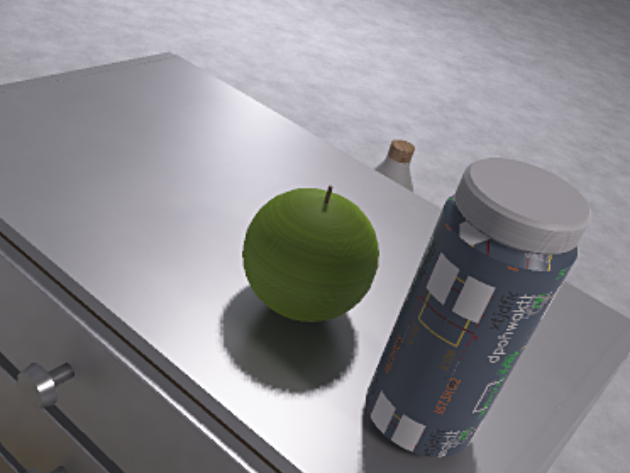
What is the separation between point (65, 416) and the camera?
0.480 metres

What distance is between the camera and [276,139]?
632 mm

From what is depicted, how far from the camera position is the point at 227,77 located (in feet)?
5.780

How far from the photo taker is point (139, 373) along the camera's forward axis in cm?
39.4

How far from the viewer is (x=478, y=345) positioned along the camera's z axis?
329 mm

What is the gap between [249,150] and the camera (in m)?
0.605

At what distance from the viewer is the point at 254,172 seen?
0.578 m
